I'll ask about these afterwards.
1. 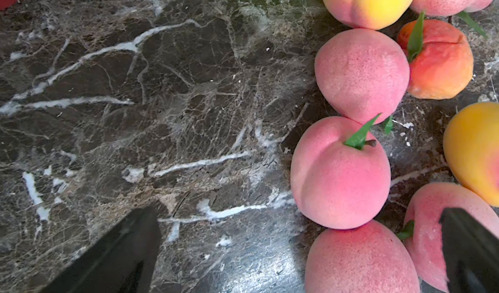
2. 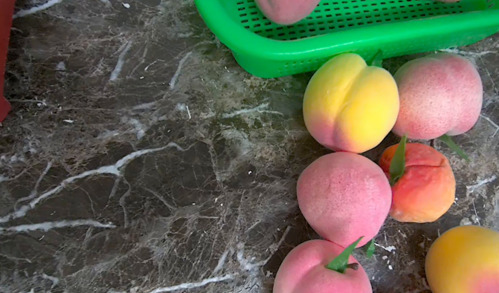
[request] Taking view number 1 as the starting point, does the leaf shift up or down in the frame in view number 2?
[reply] down
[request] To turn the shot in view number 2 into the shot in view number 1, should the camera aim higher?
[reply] no
